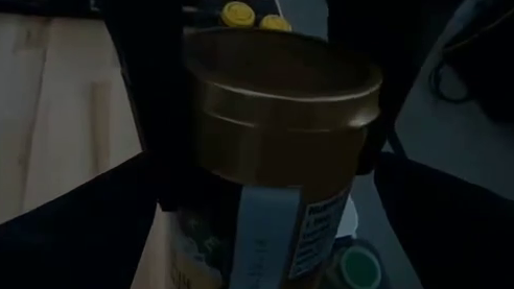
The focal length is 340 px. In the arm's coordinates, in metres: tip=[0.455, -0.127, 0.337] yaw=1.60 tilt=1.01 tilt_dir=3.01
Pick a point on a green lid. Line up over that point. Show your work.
Green lid: at (358, 264)
Spot straight below the gripper: (271, 163)
Offset right in the image ~ 0.179 m
Offset up in the image ~ 0.024 m (measured parallel to the ground, though from here the point appears below the landing spot)
Image right, in the arm's axes = (cos(yaw), sin(yaw)) = (cos(1.60), sin(1.60)) = (-0.029, 1.000)
Image up, in the arm's axes = (-sin(yaw), cos(yaw)) = (-1.000, -0.029)
Move = offset right * image right + offset up * image up = 0.179 * (-0.029, 1.000) + 0.024 * (-1.000, -0.029) = (-0.029, 0.178) m
New position = tip + move = (0.455, -0.127) + (-0.029, 0.178) = (0.426, 0.051) m
Length of the move = sqrt((-0.029)**2 + 0.178**2) = 0.180 m
Lined up before the move (within 0.02 m)? 0.180 >= 0.02, so no
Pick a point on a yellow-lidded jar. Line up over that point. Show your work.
Yellow-lidded jar: at (238, 15)
Spot straight below the gripper: (271, 163)
Offset right in the image ~ 0.047 m (measured parallel to the ground, though from here the point appears left of the landing spot)
Offset up in the image ~ 0.373 m
Image right, in the arm's axes = (cos(yaw), sin(yaw)) = (cos(1.60), sin(1.60)) = (-0.029, 1.000)
Image up, in the arm's axes = (-sin(yaw), cos(yaw)) = (-1.000, -0.029)
Move = offset right * image right + offset up * image up = 0.047 * (-0.029, 1.000) + 0.373 * (-1.000, -0.029) = (-0.374, 0.036) m
New position = tip + move = (0.455, -0.127) + (-0.374, 0.036) = (0.081, -0.091) m
Length of the move = sqrt((-0.374)**2 + 0.036**2) = 0.376 m
Lined up before the move (within 0.02 m)? 0.376 >= 0.02, so no
